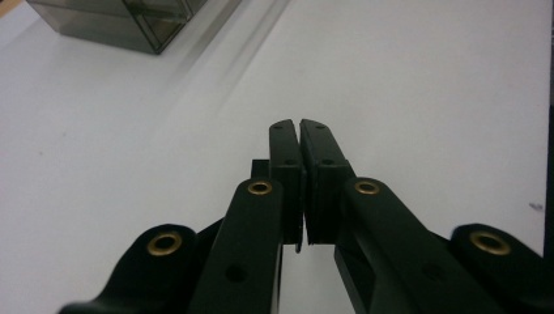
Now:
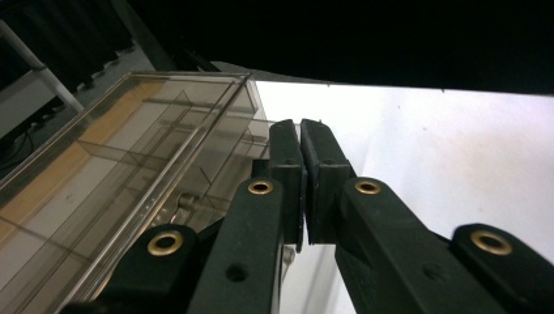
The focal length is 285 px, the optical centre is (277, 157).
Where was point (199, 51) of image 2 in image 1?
out of view
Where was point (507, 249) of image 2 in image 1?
on the gripper
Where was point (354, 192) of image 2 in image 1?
on the gripper
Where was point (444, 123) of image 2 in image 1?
out of view
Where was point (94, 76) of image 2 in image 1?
out of view
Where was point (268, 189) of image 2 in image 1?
on the gripper
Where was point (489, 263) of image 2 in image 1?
on the gripper
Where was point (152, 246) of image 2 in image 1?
on the gripper
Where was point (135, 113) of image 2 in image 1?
out of view
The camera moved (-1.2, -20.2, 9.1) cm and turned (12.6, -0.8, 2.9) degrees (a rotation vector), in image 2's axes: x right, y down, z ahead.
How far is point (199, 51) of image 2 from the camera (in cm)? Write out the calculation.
Same point in image 1: out of view, so can't triangulate
Depth by eye ≈ 148.0 cm
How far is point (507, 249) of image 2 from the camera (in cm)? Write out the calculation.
Same point in image 1: it moves with the camera, so can't triangulate
Depth by eye ≈ 5.7 cm
